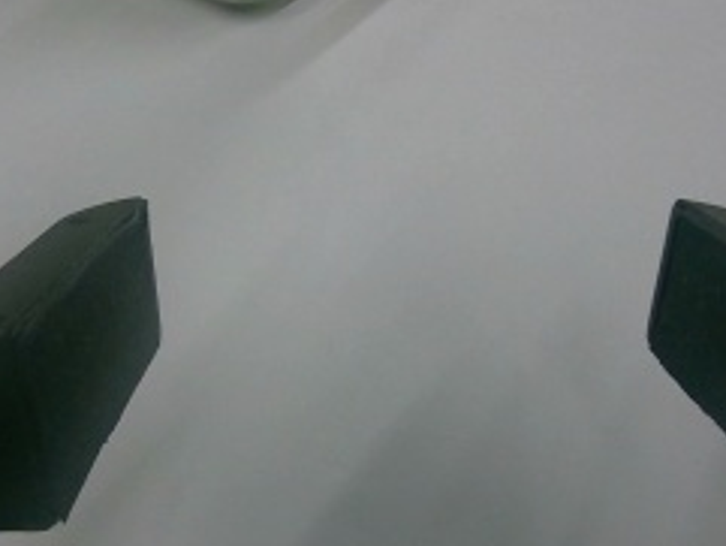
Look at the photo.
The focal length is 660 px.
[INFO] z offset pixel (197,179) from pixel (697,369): 9.9 centimetres
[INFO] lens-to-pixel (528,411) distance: 13.6 centimetres
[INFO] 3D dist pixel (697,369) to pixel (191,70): 19.1 centimetres
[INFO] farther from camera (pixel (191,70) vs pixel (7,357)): pixel (191,70)
